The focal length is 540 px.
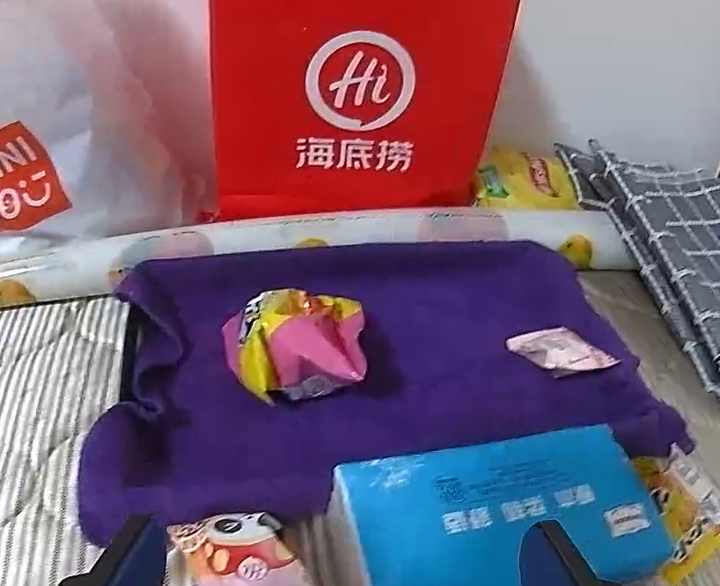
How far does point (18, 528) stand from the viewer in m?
0.240

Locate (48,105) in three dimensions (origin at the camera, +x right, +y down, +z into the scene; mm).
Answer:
(-212, -140, 319)

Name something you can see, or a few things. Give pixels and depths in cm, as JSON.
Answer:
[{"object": "red paper bag", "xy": [363, 74], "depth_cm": 39.9}, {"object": "purple towel", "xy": [421, 400], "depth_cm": 34.3}, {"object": "crumpled yellow-pink packet", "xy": [300, 347], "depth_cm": 29.5}, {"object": "rolled mat", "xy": [243, 241], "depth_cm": 40.6}, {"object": "blue tissue pack", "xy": [495, 532], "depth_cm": 21.0}, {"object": "small pink sachet", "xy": [562, 352], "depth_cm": 35.5}]

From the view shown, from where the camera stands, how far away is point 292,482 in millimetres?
251

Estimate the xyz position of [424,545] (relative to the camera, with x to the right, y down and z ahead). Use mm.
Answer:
(27, 102, 204)

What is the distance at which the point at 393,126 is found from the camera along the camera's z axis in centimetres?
43.1

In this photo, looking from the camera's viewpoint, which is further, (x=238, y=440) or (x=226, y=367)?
(x=226, y=367)

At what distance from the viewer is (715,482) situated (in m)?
0.311

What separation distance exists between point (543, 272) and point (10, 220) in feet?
1.426

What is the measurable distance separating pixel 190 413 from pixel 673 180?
1.901 feet

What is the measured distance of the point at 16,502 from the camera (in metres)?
0.253

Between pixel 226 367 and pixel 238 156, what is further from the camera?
pixel 238 156

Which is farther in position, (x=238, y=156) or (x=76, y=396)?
(x=238, y=156)

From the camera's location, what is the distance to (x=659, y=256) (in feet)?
1.434

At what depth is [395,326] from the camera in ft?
1.308

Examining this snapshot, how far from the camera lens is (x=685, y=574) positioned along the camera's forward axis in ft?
0.788

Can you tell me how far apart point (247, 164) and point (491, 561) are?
35.1 centimetres

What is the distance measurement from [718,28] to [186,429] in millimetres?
730
